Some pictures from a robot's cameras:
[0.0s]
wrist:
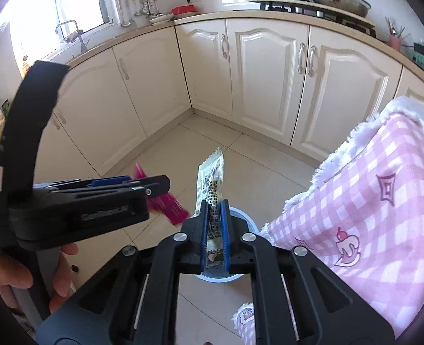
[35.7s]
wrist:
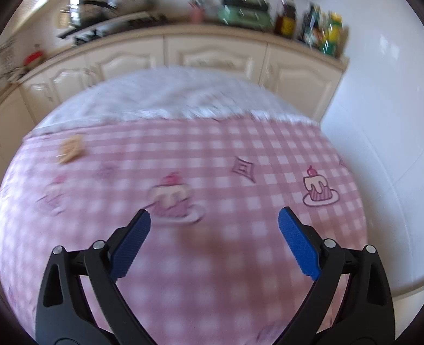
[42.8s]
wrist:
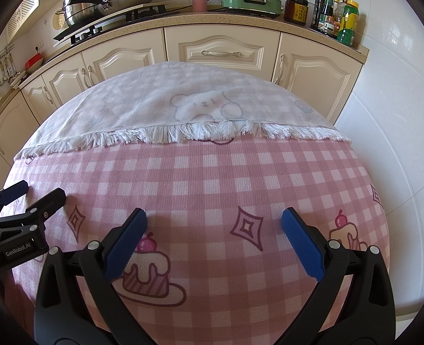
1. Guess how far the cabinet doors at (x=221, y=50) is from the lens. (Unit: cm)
About 46.4 cm.
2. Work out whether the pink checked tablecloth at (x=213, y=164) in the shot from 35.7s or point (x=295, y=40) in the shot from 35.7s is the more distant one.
Point (x=295, y=40) in the shot from 35.7s.
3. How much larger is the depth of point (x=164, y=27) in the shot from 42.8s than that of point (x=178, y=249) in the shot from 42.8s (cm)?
About 28.7 cm.
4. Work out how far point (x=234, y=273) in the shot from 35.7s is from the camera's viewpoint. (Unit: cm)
About 11.0 cm.
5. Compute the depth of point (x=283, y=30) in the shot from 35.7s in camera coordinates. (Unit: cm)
About 57.2 cm.
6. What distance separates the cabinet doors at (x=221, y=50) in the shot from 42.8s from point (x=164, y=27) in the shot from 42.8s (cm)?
About 22.0 cm.
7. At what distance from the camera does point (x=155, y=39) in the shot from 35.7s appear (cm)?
About 46.5 cm.
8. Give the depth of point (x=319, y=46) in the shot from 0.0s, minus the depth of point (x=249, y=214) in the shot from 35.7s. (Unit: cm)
25.4 cm.
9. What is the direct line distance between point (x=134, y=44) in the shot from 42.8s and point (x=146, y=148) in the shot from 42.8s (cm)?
About 56.9 cm.
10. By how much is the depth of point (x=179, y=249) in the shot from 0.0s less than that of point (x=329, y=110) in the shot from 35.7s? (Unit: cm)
60.4 cm.
